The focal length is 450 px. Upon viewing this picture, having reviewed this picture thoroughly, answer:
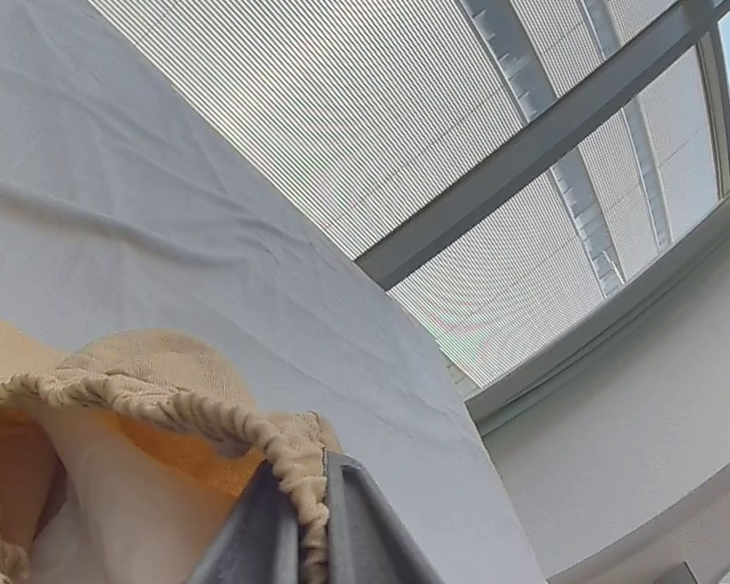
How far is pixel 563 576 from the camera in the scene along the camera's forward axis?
1.726 m

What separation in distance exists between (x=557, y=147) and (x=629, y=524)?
1505mm

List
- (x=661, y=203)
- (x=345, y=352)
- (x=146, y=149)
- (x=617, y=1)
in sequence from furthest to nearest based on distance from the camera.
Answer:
(x=661, y=203), (x=617, y=1), (x=345, y=352), (x=146, y=149)

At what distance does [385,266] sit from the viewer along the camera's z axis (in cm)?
158.2

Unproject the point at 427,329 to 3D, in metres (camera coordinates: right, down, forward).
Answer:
(0.248, 0.150, 1.794)

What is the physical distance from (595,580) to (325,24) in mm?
2542

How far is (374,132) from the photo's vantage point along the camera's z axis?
1.324m

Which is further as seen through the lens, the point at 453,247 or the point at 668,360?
the point at 668,360

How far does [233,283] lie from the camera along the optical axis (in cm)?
64.0

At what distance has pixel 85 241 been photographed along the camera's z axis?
39.6 centimetres

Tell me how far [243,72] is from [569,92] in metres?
1.130

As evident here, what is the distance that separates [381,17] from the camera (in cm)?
108.4

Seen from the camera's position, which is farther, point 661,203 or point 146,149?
point 661,203

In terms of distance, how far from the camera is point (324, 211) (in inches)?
57.58

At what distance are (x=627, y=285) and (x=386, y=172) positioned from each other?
1.277 metres

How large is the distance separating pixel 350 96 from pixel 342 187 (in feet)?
1.014

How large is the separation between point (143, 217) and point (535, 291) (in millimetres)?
1677

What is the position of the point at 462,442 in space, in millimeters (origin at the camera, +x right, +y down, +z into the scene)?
(265, 404, 1200)

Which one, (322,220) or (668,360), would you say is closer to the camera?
(322,220)

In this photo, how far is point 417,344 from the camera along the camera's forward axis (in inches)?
57.70

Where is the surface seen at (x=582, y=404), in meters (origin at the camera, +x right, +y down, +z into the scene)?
(0.997, 0.531, 1.995)

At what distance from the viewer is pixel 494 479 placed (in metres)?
1.262

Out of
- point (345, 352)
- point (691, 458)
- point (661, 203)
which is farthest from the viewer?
point (661, 203)
